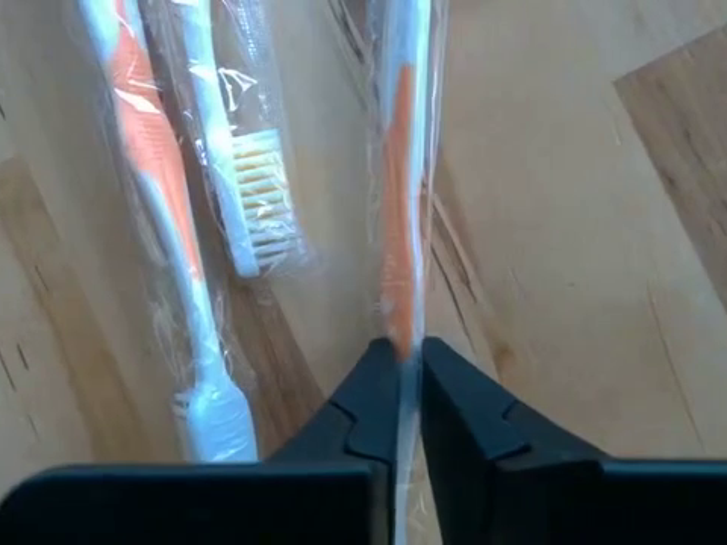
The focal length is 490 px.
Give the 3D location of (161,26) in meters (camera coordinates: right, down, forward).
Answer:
(-0.046, -0.056, 0.111)

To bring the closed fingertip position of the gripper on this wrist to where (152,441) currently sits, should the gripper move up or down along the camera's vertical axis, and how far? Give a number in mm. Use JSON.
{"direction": "down", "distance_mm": 23}

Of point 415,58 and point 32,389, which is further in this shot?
point 32,389

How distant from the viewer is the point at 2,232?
0.399 feet

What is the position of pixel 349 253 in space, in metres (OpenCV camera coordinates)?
(-0.003, -0.004, 0.110)

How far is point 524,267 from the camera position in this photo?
0.347 ft

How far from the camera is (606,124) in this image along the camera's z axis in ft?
0.336

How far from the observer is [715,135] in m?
0.100

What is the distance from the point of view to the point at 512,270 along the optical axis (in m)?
0.106

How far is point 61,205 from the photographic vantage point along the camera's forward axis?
119 millimetres

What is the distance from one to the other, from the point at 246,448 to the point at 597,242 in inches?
3.43

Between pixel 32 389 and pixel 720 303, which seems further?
pixel 32 389

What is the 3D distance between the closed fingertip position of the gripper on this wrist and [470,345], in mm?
13

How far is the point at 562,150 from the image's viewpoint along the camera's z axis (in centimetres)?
10.4

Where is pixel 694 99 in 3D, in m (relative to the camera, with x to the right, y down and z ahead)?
(0.069, -0.036, 0.100)

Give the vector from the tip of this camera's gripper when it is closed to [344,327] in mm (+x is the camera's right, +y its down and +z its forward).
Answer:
(-15, -6, 2)

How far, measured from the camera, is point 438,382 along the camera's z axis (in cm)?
8.2

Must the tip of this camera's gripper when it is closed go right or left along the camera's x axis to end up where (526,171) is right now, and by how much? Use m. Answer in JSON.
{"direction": "right", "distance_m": 0.024}

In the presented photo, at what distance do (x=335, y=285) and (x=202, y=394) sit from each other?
0.120ft

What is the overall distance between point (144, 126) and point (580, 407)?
0.113 metres

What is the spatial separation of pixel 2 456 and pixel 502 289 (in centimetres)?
13.1

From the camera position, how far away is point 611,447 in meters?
0.105

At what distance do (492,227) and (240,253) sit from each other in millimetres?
56

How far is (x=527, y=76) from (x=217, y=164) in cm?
7.0
